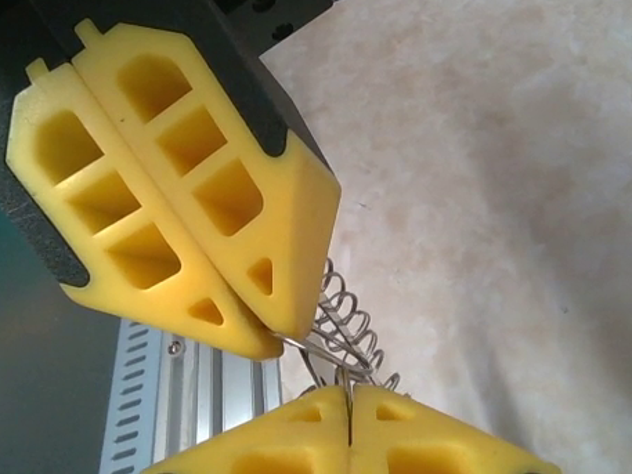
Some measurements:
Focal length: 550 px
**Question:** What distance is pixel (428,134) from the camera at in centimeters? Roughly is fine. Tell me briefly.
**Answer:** Somewhere near 42 cm.

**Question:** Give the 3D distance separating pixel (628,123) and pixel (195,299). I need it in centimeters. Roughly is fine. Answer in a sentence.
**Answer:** I get 35 cm.

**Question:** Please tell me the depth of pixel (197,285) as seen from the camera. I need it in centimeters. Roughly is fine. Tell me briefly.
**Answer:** Around 10 cm.

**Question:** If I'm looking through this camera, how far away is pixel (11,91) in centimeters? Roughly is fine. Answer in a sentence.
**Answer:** It's about 10 cm away.

